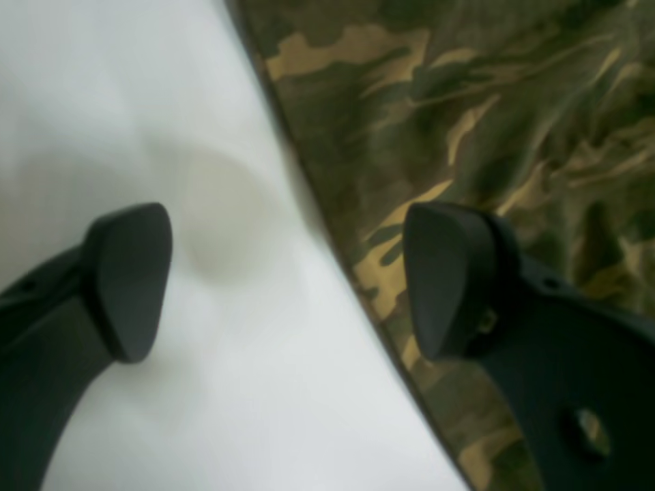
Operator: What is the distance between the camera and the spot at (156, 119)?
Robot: 4.9 inches from the camera.
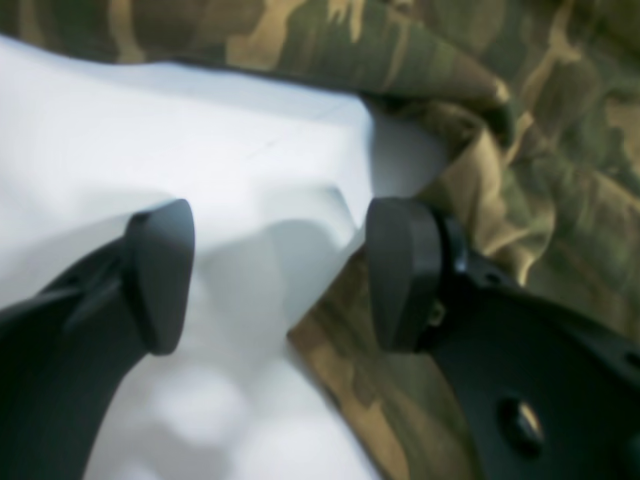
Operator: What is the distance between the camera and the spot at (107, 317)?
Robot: 2.9 inches from the camera.
